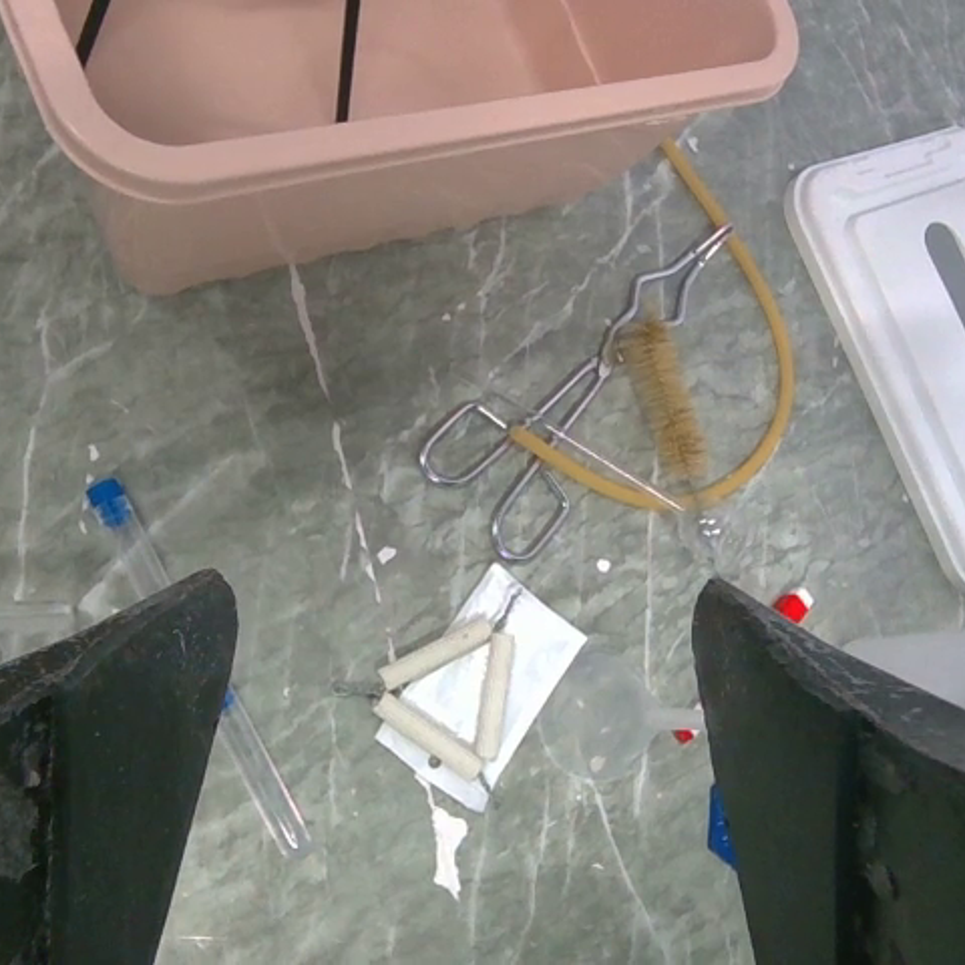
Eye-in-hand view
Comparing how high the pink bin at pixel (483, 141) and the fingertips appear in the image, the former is higher.
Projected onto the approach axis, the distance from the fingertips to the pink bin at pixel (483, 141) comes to 186 millimetres.
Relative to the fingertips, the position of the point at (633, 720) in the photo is lower.
